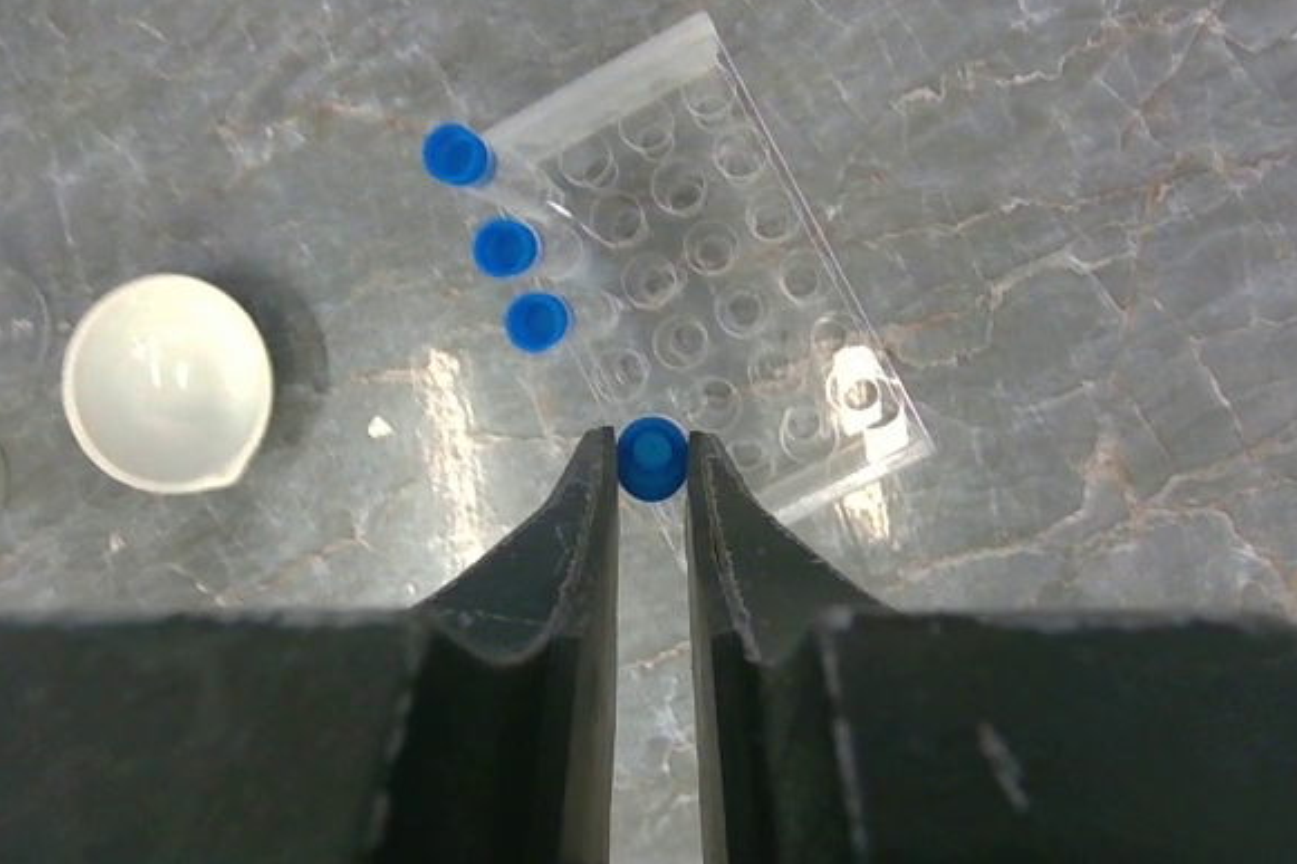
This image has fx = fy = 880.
open gripper how much for the small white dish? Tell me briefly. -> About 6.5 cm, judging by the image.
The small white dish is how far from the camera? Tell me briefly. -> Its depth is about 27.1 cm.
